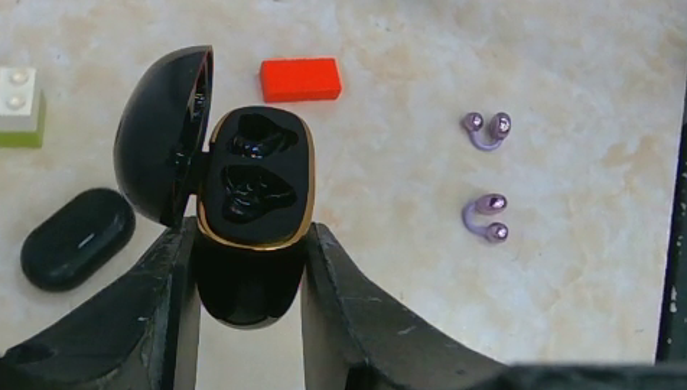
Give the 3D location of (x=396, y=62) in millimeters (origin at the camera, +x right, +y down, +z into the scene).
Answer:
(36, -94, 447)

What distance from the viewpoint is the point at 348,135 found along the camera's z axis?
0.41 m

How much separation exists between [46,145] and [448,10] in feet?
1.01

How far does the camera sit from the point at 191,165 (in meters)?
0.12

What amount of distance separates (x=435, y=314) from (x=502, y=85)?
180mm

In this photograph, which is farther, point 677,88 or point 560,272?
point 677,88

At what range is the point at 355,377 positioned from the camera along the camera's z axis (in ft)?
0.23

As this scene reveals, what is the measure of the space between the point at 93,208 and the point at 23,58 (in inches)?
5.11

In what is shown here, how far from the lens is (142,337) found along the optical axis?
3.08 inches

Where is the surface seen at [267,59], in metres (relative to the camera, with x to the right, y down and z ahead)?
(-0.051, -0.089, 0.405)

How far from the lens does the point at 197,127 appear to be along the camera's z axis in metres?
0.12

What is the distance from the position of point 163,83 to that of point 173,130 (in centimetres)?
1.3

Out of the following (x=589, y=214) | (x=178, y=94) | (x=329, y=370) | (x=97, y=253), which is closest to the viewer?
(x=329, y=370)

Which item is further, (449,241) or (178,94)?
(449,241)

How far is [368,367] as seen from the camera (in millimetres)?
70

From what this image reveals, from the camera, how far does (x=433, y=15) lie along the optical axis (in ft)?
1.56

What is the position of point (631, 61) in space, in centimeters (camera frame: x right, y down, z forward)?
(21.5, -10.2, 50.3)

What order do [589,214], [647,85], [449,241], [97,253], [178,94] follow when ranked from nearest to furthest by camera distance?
1. [178,94]
2. [97,253]
3. [449,241]
4. [589,214]
5. [647,85]

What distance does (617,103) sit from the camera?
0.48m

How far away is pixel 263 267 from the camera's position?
114 mm

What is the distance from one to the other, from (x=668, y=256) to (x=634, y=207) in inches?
1.43

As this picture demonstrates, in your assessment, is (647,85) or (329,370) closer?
(329,370)

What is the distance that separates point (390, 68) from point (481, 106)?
68 millimetres
